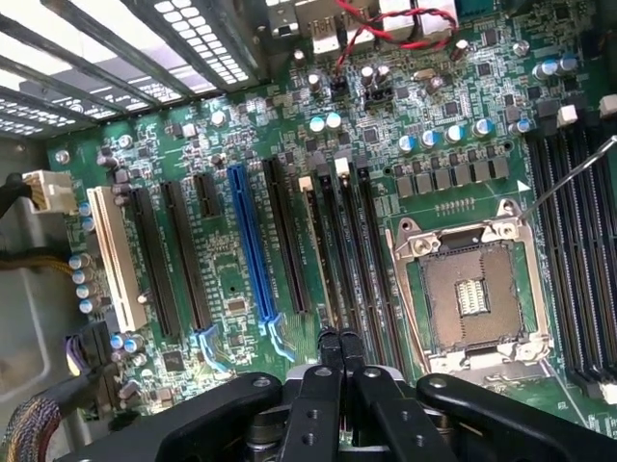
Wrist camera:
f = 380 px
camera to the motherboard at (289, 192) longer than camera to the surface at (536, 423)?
Yes.
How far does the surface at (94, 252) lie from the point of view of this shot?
About 9.1 inches from the camera.
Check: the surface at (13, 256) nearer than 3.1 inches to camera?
No.
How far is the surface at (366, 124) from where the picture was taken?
Close to 8.4 inches.
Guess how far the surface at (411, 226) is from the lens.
Maybe 8.5 inches.
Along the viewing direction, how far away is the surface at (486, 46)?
Somewhere near 8.0 inches.
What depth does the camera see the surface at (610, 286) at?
Somewhere near 8.2 inches.
